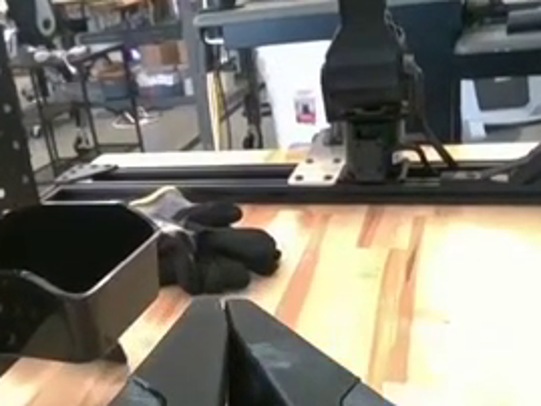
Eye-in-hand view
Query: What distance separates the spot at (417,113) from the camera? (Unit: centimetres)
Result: 66.0 cm
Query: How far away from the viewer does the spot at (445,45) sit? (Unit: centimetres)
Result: 104.7 cm
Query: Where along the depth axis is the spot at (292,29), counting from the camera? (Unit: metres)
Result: 1.115 m
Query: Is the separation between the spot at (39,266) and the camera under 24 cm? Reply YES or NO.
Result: NO
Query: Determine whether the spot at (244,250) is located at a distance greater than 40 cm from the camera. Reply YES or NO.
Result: YES
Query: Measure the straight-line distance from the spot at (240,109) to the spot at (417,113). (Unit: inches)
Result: 113.4 in
